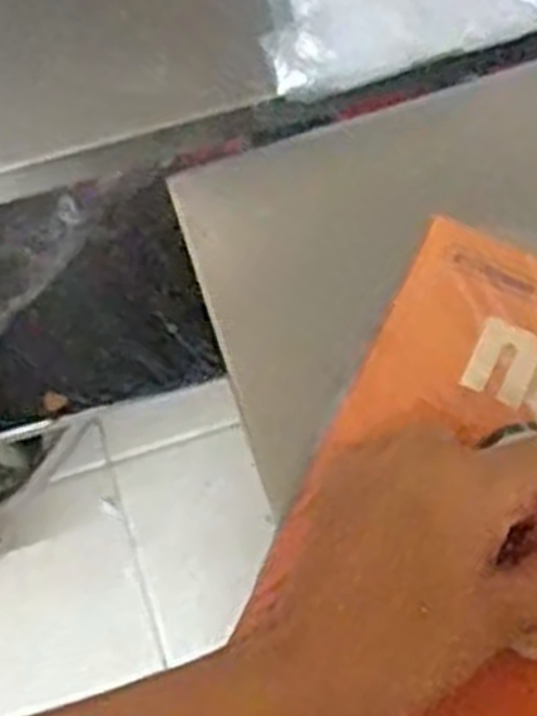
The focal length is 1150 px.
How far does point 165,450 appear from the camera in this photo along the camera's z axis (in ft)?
4.488

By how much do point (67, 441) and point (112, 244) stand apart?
0.271 m

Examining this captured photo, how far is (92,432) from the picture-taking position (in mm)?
1349

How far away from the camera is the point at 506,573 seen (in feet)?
1.136

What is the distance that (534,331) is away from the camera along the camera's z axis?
15.56 inches

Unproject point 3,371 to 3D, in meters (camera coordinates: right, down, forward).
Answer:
(-0.259, 0.014, 1.177)

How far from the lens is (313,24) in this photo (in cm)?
62.9

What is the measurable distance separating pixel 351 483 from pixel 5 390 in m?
0.878

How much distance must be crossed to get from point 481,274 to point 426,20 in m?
0.271

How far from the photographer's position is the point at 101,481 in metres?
1.367

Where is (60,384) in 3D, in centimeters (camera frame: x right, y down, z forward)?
(-21.6, 2.8, 124.3)

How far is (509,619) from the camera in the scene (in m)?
0.347

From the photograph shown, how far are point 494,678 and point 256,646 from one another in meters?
0.081

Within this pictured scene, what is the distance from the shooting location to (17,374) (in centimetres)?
119.1

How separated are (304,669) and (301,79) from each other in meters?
0.368

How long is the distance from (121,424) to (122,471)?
59mm

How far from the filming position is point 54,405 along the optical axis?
1.252 m

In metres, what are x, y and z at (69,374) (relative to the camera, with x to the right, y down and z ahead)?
(-0.207, 0.017, 1.245)
